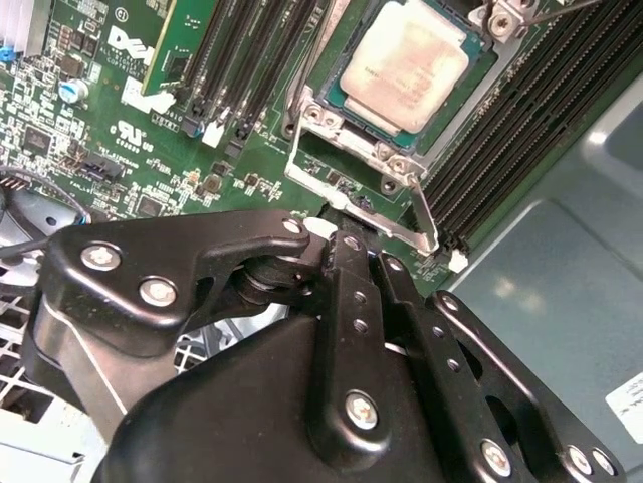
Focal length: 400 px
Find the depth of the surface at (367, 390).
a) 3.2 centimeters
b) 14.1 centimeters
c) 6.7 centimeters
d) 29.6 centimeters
c)
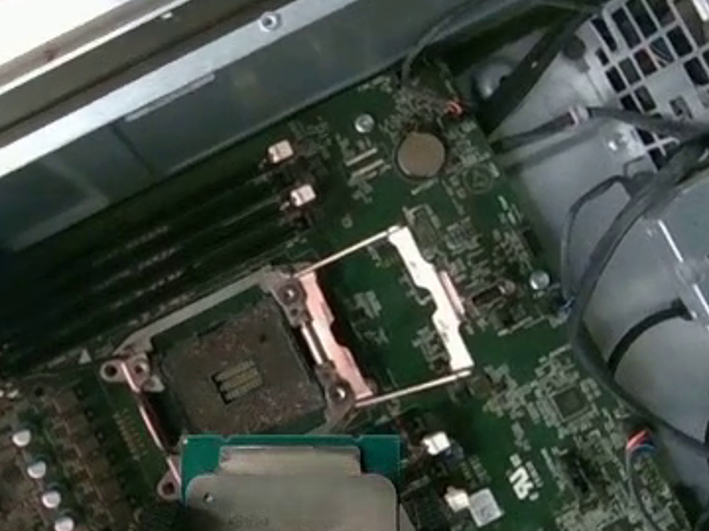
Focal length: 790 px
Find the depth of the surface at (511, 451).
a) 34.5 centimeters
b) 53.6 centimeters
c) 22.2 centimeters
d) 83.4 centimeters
a)
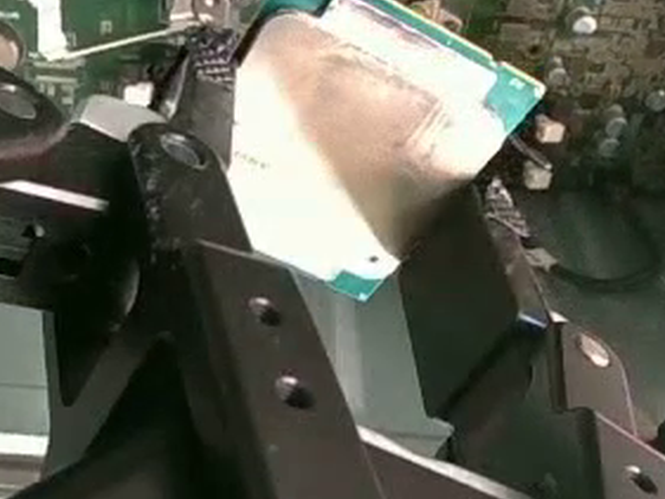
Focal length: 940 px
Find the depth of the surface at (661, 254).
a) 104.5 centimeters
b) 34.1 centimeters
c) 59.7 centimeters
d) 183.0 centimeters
b)
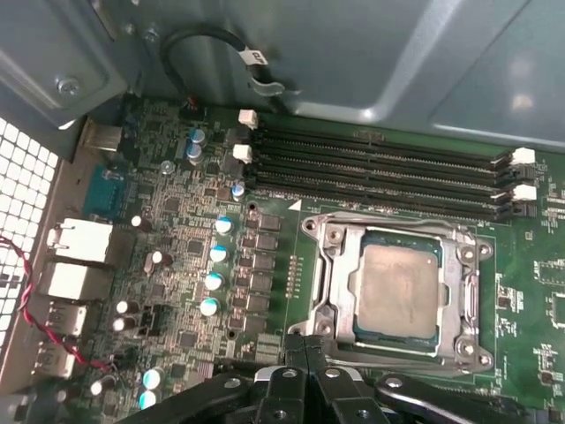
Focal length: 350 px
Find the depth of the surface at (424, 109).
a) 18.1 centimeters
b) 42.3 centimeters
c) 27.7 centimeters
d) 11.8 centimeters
a)
